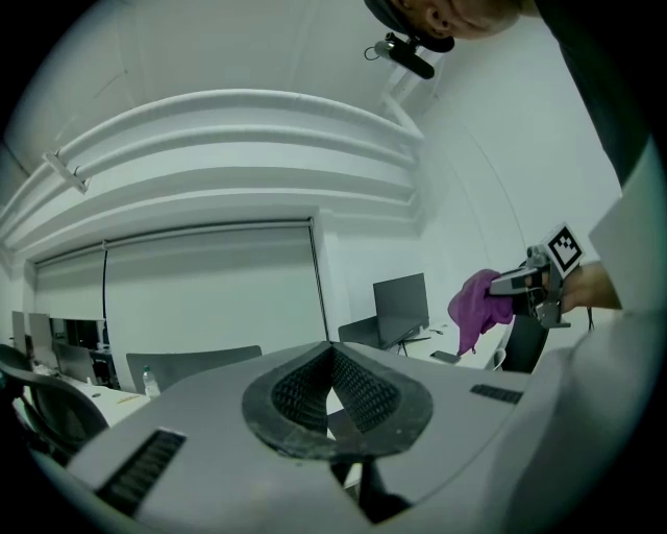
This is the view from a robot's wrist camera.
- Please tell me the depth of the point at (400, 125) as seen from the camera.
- 0.895 m or so.
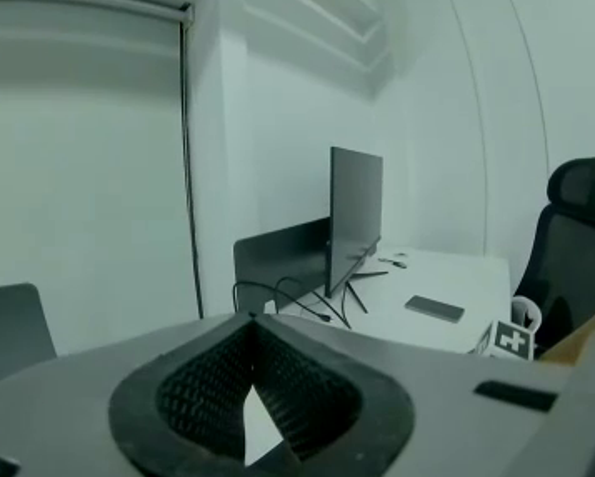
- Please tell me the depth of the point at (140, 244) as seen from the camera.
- 0.669 m or so.
